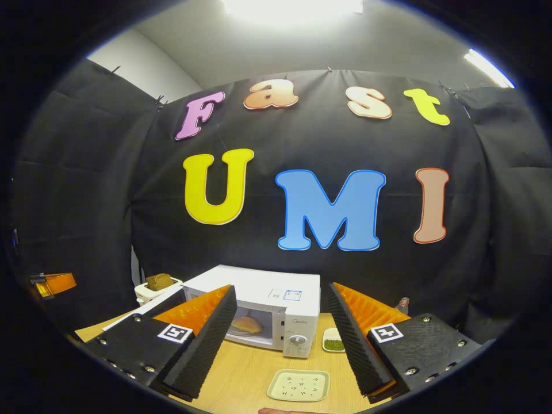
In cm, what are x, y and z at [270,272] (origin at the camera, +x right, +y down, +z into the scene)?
(-2.0, 25.2, 59.1)

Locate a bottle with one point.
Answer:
[402,303]

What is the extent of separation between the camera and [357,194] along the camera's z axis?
57.9cm

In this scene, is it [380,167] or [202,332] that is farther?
[380,167]

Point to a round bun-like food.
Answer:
(246, 325)

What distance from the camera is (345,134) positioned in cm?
60.4

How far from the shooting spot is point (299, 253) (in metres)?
0.619

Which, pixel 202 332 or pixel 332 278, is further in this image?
pixel 332 278

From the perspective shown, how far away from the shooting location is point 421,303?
19.61 inches

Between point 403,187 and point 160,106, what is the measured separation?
1.457 meters

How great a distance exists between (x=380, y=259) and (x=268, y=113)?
77.5 cm

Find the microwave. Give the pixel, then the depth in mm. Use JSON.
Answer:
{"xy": [298, 322], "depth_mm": 318}

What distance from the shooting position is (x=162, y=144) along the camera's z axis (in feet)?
2.674

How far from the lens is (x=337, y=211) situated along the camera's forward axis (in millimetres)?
592

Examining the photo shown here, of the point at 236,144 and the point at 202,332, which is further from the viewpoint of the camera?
the point at 236,144

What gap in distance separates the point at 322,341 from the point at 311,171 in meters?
0.664

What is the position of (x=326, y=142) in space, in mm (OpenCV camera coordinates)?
(184, -270, 619)

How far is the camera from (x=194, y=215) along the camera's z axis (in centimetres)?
72.3

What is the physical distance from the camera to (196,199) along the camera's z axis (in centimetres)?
72.5

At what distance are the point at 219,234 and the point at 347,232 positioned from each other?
473mm

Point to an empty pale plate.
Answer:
(298, 384)
